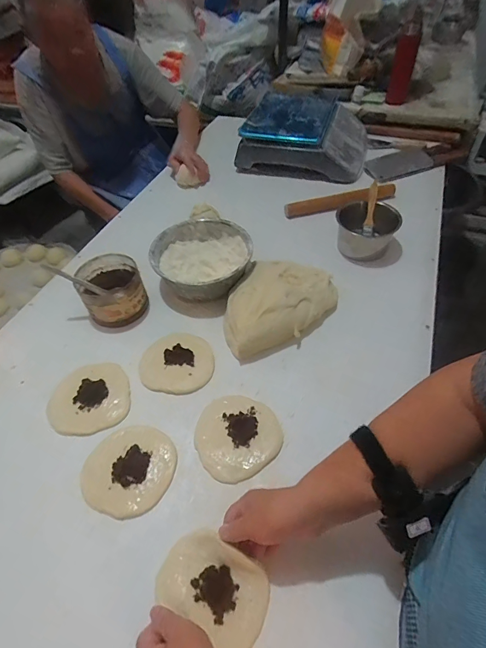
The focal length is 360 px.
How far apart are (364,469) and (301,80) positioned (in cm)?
133.3

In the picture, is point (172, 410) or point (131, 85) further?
point (131, 85)

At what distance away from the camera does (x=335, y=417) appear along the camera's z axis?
55.4cm

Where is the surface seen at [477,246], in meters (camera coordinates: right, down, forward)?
(1.359, -0.452, 2.082)

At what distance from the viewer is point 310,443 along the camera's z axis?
54.4 cm

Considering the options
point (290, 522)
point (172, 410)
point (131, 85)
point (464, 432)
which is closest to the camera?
point (464, 432)

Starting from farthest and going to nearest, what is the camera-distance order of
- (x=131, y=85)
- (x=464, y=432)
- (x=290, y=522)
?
(x=131, y=85)
(x=290, y=522)
(x=464, y=432)

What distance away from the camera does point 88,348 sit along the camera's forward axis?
702mm

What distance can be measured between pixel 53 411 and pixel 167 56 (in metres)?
1.878

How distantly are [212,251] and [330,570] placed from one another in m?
0.629

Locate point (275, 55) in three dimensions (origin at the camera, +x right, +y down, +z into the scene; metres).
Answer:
(0.139, -1.167, 1.559)

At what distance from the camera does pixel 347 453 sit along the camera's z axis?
37.2 centimetres

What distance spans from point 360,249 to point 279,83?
31.10 inches

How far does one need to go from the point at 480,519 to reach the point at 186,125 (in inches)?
54.34

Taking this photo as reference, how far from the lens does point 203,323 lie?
0.705 m

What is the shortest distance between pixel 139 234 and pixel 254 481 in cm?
75.0

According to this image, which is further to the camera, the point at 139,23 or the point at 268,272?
the point at 139,23

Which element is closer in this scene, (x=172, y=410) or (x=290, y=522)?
(x=290, y=522)

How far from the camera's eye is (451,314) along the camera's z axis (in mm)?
1785

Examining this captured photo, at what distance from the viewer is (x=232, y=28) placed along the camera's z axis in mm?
1611

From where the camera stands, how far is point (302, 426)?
0.562m

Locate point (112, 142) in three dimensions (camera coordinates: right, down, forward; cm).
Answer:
(-45.2, -63.0, 124.4)

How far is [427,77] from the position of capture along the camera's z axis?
1.309m
